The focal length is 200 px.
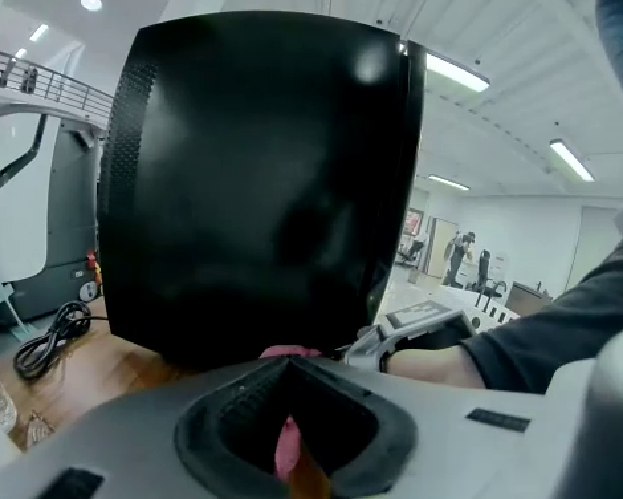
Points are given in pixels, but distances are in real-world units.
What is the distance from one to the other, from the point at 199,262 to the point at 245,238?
0.06 metres

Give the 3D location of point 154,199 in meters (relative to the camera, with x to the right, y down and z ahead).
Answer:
(-0.179, -0.060, 0.187)

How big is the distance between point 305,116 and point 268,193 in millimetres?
88

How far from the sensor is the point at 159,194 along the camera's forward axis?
18.7cm

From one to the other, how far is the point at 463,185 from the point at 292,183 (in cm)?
639.9

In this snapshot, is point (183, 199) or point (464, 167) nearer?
point (183, 199)

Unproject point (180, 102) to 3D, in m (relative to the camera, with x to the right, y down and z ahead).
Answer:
(-0.139, -0.167, 0.167)

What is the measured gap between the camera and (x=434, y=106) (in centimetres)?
220.4

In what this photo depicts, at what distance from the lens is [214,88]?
0.17m

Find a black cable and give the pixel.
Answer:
(51,337)

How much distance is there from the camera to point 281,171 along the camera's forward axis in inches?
7.65

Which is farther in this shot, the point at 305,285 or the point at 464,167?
the point at 464,167

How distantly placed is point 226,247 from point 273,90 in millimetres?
174

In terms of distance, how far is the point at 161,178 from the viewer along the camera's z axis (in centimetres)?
18.3

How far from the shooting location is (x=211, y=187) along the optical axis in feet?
0.63

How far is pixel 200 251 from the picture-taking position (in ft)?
0.67

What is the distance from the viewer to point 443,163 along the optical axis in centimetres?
423.9
